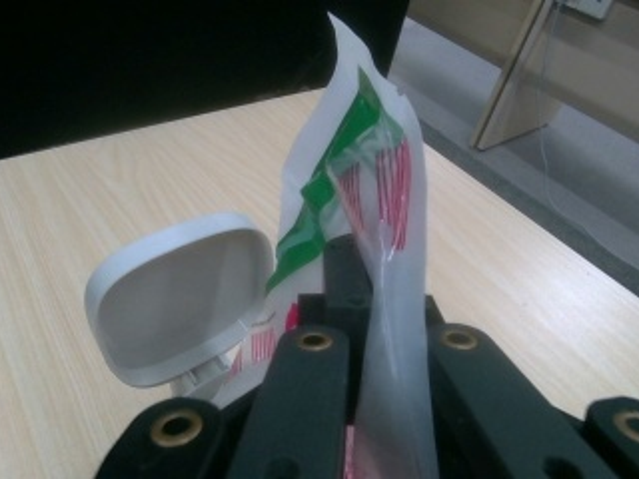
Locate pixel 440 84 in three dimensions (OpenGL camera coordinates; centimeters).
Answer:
(63.5, 81.6, -228.4)

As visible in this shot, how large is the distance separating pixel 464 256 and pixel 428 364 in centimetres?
38.3

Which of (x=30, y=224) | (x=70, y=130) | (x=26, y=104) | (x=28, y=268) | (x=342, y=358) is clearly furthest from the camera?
(x=70, y=130)

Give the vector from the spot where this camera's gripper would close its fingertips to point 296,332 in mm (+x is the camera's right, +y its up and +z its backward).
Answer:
(-13, -9, 38)

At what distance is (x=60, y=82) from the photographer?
761 mm

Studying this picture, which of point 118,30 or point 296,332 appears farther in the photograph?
point 118,30

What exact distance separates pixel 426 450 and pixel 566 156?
7.372 feet

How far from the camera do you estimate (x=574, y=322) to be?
1.292 feet

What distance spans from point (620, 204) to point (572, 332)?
173.1 cm

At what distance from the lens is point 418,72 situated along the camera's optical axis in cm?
235.0

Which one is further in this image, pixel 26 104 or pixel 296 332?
pixel 26 104

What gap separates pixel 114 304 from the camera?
0.146m

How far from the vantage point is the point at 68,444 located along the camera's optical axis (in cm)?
26.1

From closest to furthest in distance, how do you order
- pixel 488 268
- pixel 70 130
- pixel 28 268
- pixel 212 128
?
1. pixel 28 268
2. pixel 488 268
3. pixel 212 128
4. pixel 70 130

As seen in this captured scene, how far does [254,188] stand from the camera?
451 mm

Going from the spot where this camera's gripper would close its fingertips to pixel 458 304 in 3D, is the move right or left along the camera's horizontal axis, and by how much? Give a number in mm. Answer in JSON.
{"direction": "right", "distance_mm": 115}

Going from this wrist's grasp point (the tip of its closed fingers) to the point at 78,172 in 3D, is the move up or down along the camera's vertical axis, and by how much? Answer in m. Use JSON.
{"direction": "up", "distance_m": 0.073}

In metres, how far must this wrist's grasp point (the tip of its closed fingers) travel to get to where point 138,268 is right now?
0.074

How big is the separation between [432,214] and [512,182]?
1.458 meters

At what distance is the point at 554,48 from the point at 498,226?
1352 millimetres

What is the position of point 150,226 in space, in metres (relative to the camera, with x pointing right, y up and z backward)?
(-0.153, 0.012, -0.393)

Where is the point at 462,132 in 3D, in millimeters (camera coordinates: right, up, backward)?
(646, 485, -1967)

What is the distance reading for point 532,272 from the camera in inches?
16.98

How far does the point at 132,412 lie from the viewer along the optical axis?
10.98 inches

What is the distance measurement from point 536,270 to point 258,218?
0.922ft

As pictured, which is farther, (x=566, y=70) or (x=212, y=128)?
(x=566, y=70)

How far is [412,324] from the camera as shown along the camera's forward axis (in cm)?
7.3
